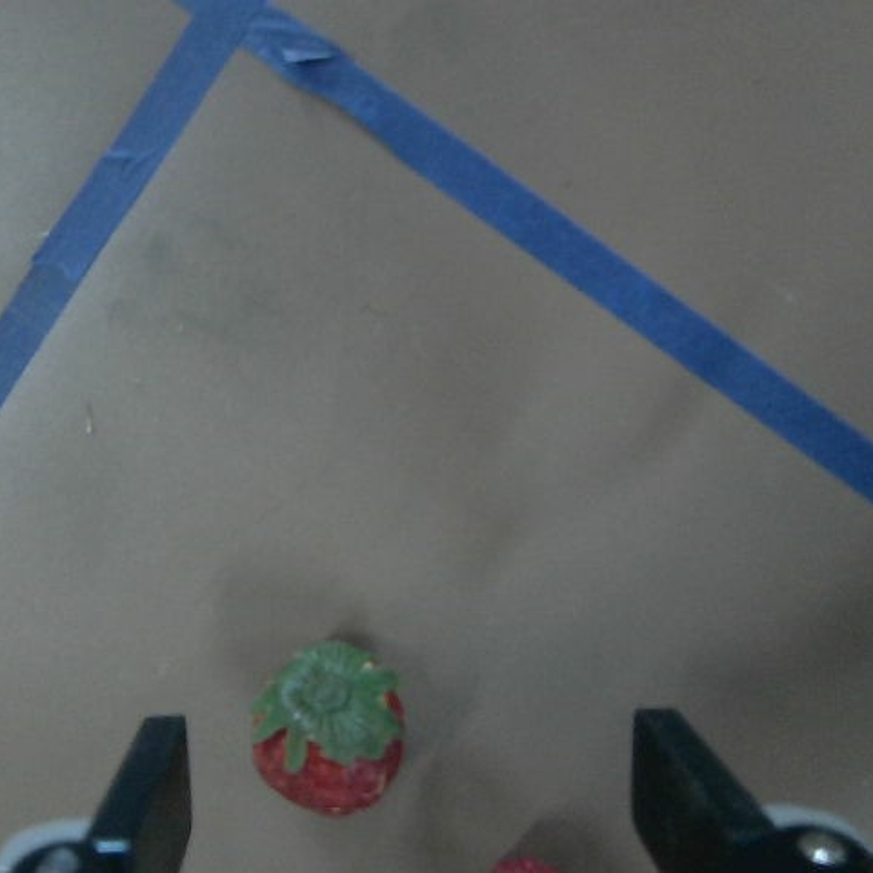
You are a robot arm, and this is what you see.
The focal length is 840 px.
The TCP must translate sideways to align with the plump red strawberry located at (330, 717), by 15mm to the left.
